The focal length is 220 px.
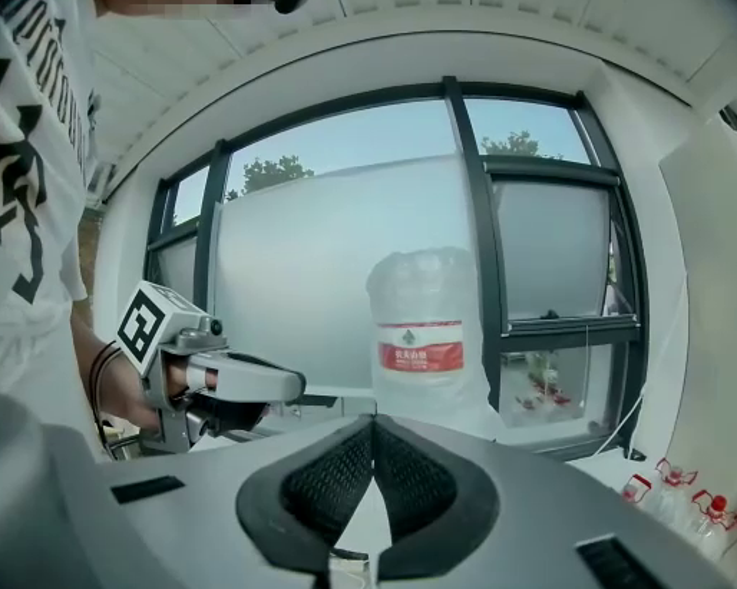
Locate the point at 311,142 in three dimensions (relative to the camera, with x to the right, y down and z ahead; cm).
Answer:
(-37.1, -100.1, 125.5)

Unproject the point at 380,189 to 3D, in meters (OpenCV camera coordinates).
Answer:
(0.062, -0.553, 1.088)

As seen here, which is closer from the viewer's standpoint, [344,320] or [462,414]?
[462,414]

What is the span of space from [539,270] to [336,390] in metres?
1.239

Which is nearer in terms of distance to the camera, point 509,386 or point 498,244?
point 498,244

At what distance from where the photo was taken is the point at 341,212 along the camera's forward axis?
1.133 metres

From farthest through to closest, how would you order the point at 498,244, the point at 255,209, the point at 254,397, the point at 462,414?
the point at 255,209
the point at 498,244
the point at 462,414
the point at 254,397

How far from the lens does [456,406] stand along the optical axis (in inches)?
15.22

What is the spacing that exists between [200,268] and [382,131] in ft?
4.794

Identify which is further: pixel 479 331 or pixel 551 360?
pixel 551 360

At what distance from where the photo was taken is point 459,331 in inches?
16.16

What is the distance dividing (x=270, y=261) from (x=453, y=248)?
3.588ft

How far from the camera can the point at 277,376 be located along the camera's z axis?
0.175 metres

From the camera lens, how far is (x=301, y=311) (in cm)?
115.4

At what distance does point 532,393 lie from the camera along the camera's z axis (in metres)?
1.042

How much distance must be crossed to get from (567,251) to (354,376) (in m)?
1.310

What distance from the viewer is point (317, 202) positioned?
1176 millimetres

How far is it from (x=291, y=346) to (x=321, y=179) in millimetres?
973

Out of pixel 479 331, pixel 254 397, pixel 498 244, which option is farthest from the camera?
pixel 498 244

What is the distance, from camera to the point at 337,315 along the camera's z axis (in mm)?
1102

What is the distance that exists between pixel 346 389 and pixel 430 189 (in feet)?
3.666

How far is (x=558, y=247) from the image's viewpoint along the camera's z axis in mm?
906

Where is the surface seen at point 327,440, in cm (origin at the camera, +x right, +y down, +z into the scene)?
(-1.6, 5.7, 7.3)
